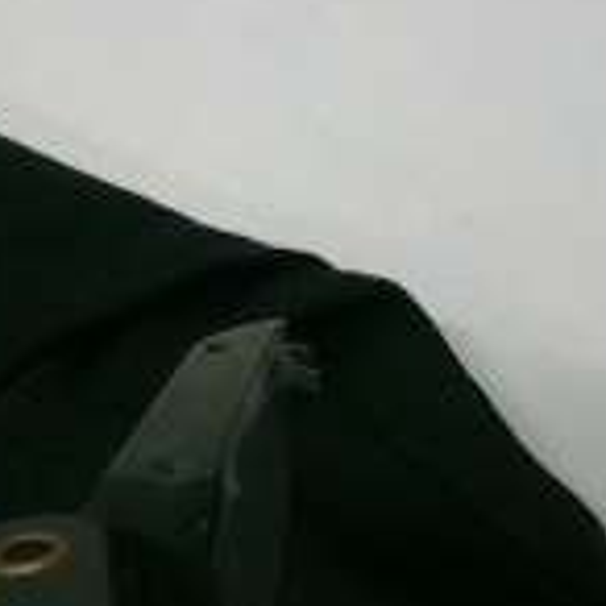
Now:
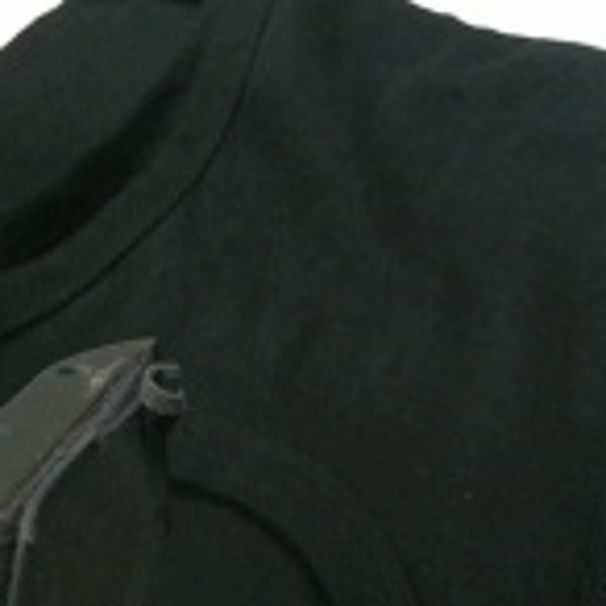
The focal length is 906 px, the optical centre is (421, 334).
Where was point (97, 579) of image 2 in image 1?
on the gripper
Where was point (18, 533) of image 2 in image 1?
on the gripper
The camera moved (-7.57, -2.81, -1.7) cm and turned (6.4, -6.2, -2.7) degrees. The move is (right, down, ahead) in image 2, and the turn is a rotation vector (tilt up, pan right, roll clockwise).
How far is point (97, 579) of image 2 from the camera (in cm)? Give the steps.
Same point in image 1: it moves with the camera, so can't triangulate
Depth ≈ 7.9 cm
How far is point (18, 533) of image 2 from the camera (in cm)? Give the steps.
Same point in image 1: it moves with the camera, so can't triangulate
Depth ≈ 6.7 cm
